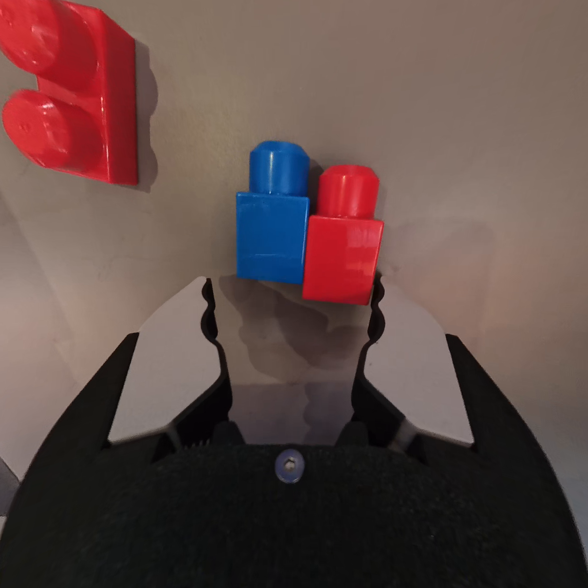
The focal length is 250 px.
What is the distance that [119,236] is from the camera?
14.9 centimetres

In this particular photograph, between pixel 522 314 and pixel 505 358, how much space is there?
30mm

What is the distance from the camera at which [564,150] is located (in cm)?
11.1

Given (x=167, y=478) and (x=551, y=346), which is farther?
(x=551, y=346)

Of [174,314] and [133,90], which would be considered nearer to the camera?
[174,314]

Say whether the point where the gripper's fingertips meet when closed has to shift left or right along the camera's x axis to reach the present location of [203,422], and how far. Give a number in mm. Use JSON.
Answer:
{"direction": "left", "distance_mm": 24}

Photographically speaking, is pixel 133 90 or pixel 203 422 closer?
pixel 203 422

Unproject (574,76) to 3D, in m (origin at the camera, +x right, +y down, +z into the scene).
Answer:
(0.115, -0.090, 0.101)

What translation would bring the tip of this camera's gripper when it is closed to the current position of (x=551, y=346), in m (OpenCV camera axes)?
(0.151, 0.040, 0.001)

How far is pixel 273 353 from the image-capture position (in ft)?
0.552

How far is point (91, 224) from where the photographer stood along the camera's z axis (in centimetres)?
14.8

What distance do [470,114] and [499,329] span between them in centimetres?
11.4

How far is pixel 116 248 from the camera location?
5.98 inches

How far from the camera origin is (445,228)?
12.8 cm

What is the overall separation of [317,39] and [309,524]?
0.162m

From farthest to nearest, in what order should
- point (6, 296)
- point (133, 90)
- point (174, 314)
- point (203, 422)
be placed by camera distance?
point (6, 296), point (133, 90), point (174, 314), point (203, 422)

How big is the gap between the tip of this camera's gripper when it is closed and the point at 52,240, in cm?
15.3

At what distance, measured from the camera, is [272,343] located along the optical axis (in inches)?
6.50

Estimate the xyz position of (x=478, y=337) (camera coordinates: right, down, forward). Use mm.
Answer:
(110, 26, 147)

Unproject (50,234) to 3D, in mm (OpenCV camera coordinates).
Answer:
(-151, -37, 153)

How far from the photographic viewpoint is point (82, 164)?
110 millimetres

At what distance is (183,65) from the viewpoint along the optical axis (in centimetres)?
11.5

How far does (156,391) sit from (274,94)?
132 mm

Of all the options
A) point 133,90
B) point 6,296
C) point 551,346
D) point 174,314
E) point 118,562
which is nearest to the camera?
point 118,562

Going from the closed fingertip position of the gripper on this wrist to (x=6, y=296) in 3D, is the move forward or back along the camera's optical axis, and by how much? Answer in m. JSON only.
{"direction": "forward", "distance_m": 0.031}

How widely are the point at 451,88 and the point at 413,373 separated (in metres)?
0.123

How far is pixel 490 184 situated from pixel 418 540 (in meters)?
0.142
